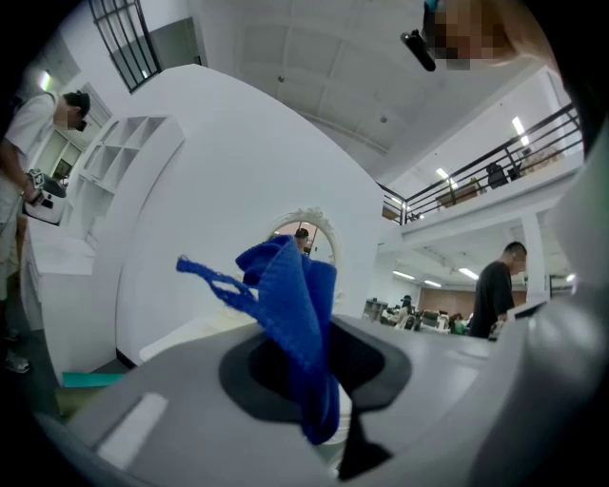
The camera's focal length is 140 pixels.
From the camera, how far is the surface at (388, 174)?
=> around 413.8cm
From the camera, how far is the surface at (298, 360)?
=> around 6.9cm
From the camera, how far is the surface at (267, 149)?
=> around 93.6cm
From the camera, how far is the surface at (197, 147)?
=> around 82.4cm
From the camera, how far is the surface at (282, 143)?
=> around 97.2cm
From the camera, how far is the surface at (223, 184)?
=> around 82.4cm
